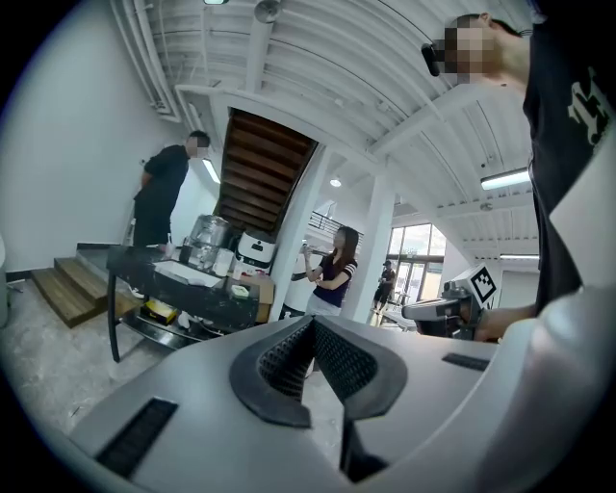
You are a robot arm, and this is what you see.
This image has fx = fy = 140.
1.3 feet: is the dish located at (239, 290) farther than that from the camera?

yes

Taking 7 feet as the threshold, is the spot at pixel (241, 230) beyond it from the camera?

yes

Which one's nearer, the spot at pixel (230, 180) or the spot at pixel (270, 202)?

spot at pixel (230, 180)

What's the depth to the spot at pixel (209, 175)? I need it in feet. Leave out the unit.

11.8

